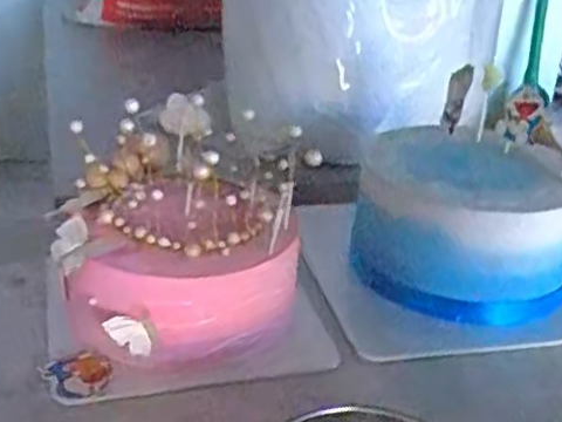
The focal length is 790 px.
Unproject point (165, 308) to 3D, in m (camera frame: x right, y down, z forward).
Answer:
(-0.081, 0.069, 0.554)

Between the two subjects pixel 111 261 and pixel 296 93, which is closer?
pixel 111 261

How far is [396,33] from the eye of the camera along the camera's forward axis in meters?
0.891

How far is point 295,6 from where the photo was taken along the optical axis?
3.305 feet

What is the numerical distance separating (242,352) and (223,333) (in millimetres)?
27

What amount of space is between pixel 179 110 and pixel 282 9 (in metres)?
0.374

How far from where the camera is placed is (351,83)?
0.957 metres

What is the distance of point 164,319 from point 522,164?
1.226 feet

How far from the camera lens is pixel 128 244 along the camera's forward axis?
0.565 metres

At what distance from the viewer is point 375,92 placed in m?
0.952

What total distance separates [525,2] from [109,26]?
1472mm

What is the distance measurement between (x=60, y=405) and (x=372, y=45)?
562 mm

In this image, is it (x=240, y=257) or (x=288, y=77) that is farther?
(x=288, y=77)

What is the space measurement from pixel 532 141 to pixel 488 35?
31.9 cm

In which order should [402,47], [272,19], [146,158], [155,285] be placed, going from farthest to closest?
1. [272,19]
2. [402,47]
3. [146,158]
4. [155,285]

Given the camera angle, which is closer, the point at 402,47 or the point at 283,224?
the point at 283,224

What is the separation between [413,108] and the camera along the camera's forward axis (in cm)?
95.9

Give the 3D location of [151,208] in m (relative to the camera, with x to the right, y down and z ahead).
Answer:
(-0.094, -0.002, 0.574)

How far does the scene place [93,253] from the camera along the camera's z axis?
566mm

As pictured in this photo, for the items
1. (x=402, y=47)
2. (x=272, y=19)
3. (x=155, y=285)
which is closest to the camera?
(x=155, y=285)

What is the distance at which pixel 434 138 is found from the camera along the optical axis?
771 millimetres

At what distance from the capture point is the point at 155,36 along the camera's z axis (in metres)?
1.453

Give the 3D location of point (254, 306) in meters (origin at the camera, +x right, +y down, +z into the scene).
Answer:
(-0.019, 0.069, 0.572)
